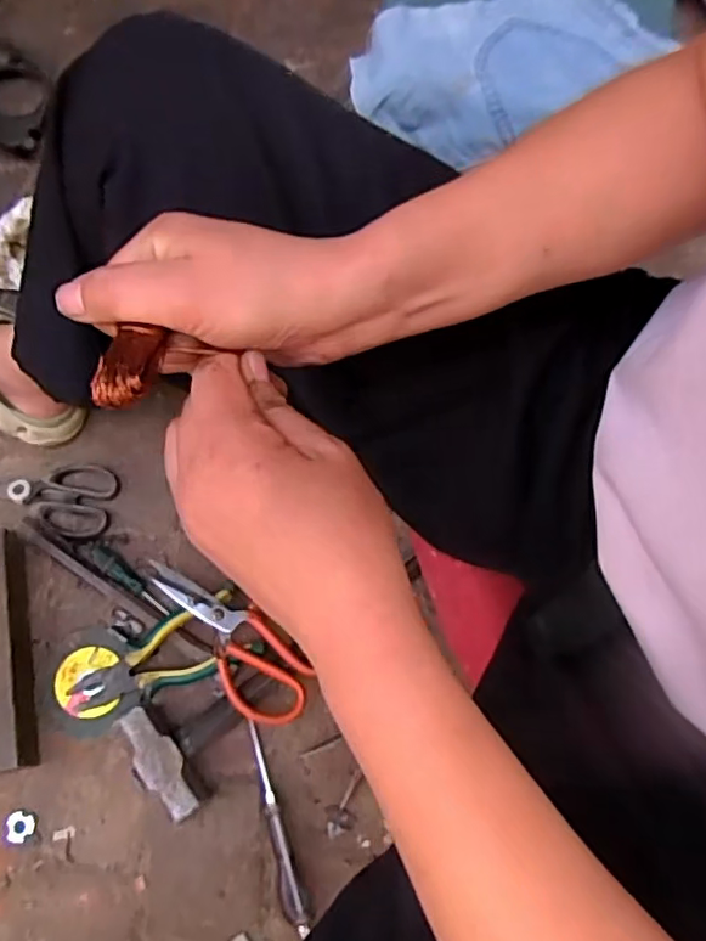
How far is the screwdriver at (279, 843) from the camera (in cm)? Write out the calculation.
Edge pixels: (248, 721), (307, 934)
Physical size parallel to the image plane ≈ 20.8 cm
Apparent size = √((307 - 248)² + (934 - 721)²) = 221 px
Focal length ≈ 710 px
Distance = focal length · physical size / apparent size = 710 · 20.8 / 221 = 66.8 cm
